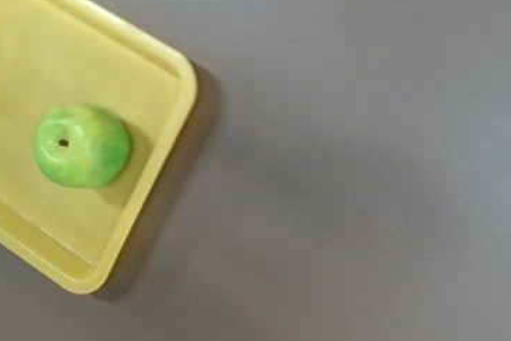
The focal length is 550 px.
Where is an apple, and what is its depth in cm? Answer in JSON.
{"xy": [82, 144], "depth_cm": 47.9}
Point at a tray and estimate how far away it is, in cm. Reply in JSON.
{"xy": [48, 48], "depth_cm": 56.2}
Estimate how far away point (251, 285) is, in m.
0.532
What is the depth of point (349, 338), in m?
0.511
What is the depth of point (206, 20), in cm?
51.8
